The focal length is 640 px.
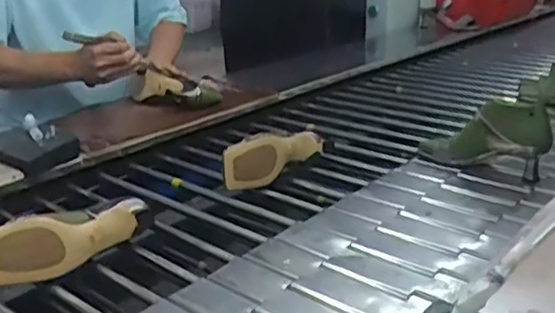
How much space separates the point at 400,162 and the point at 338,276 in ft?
1.350

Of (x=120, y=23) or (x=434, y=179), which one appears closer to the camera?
(x=434, y=179)

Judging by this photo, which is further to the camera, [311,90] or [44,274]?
[311,90]

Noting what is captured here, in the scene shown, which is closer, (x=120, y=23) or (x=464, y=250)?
(x=464, y=250)

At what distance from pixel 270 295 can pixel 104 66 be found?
30.59 inches

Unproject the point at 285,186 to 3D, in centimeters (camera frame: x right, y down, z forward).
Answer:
(1.4, 5.0, 105.9)

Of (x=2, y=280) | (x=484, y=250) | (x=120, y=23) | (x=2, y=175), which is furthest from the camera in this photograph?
(x=120, y=23)

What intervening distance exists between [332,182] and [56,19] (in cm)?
83.4

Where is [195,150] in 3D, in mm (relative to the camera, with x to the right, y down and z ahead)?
(-163, -13, 1263)

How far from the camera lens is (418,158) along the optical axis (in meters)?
1.152

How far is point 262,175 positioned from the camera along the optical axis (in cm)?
105.0

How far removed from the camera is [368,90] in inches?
66.56

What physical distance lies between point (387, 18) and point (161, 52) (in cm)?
115.1

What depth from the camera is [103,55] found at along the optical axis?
133.0 centimetres

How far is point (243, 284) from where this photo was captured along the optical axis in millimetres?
775

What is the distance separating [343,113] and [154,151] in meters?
0.478

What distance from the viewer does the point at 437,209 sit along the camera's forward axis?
0.950 meters

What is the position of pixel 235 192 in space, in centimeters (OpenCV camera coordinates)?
(-7.0, 5.8, 104.0)

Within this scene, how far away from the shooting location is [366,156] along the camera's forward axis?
119.5 cm

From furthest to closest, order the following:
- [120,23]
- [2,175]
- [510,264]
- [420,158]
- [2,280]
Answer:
[120,23] > [420,158] > [2,175] > [2,280] > [510,264]

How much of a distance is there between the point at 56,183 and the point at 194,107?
13.93 inches

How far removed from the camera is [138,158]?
122.9cm

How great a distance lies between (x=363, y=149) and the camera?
1.249m
